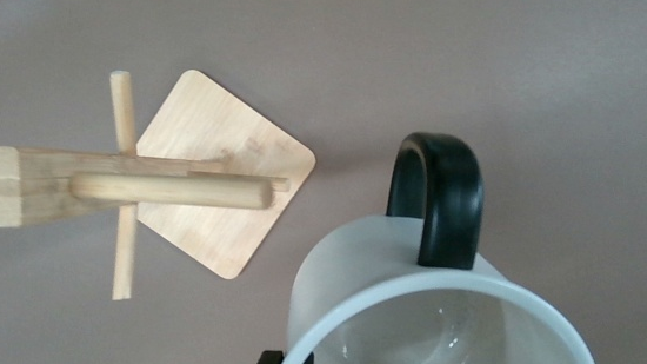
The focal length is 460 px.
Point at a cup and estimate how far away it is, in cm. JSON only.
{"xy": [414, 328], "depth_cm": 20.3}
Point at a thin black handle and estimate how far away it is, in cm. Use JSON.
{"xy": [438, 185], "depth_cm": 12.3}
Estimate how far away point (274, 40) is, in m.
0.462
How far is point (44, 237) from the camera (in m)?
0.483
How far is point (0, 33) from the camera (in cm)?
46.0
